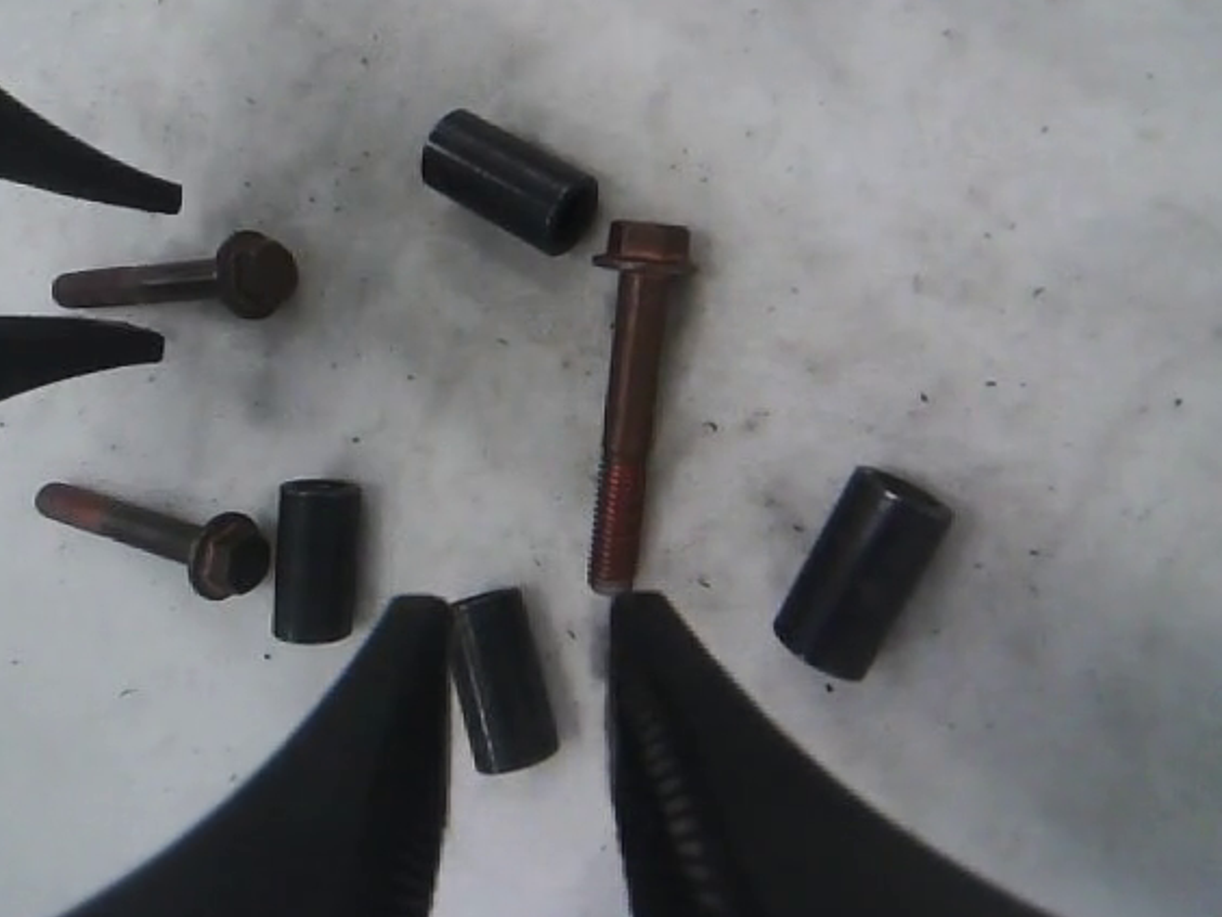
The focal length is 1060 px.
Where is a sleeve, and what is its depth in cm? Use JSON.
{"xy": [503, 679], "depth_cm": 21.1}
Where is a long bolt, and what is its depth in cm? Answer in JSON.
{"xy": [635, 402], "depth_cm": 20.2}
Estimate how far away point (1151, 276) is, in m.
0.173
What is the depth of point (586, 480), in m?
0.217
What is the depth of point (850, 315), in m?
0.194
